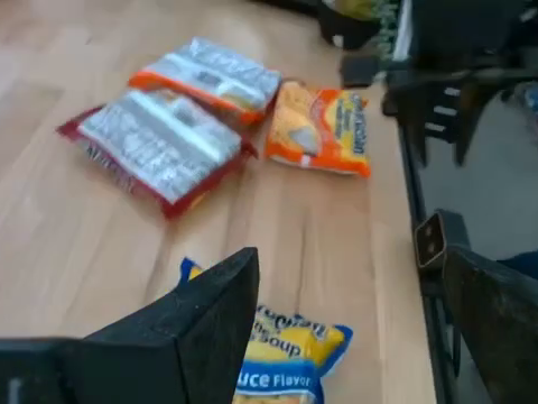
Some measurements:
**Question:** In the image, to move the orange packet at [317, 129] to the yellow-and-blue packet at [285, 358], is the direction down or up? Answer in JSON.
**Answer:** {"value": "down"}

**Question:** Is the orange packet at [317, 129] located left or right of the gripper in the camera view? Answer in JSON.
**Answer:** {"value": "left"}

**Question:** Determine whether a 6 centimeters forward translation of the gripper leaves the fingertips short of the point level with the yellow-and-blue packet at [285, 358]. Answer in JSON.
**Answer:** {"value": true}

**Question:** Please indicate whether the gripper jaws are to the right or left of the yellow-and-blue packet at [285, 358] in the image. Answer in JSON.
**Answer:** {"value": "right"}

